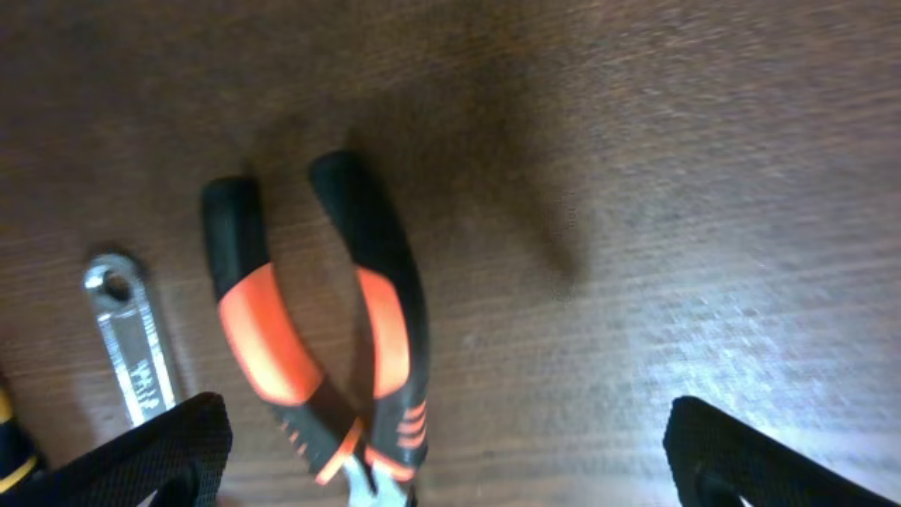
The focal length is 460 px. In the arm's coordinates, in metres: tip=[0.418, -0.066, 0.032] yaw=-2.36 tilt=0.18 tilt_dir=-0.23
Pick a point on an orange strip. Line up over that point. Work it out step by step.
Orange strip: pixel (279, 366)
Spot straight below the gripper: (459, 335)
Error right in the picture ≈ -0.047 m
Error up in the picture ≈ -0.005 m
Picture right, in the arm's axes = (cos(yaw), sin(yaw)) = (cos(-2.36), sin(-2.36)) = (-0.710, -0.704)
Picture up, in the arm's axes = (-sin(yaw), cos(yaw)) = (0.704, -0.710)
Move = error right × picture right + error up × picture up = -0.047 × (-0.710, -0.704) + (-0.005) × (0.704, -0.710) = (0.030, 0.037) m
Goal = tip + move = (0.418, -0.066) + (0.030, 0.037) = (0.448, -0.029) m
Distance to move = √(0.030² + 0.037²) = 0.048 m
Lined up before the move (within 0.02 m)? 0.048 ≥ 0.02, so no
